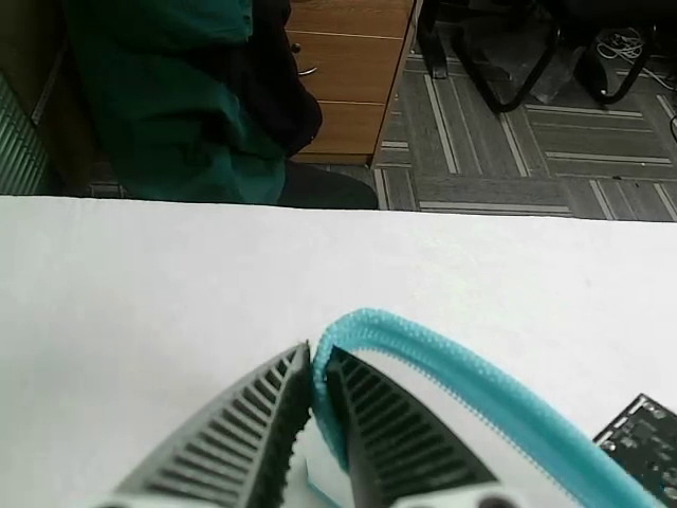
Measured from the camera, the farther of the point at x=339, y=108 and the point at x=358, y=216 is the point at x=339, y=108.
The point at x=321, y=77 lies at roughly 120 cm from the camera.
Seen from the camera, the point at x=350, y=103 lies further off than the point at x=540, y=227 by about 90 cm.
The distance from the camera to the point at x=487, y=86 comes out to 170 cm.
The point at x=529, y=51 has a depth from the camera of 177 cm.
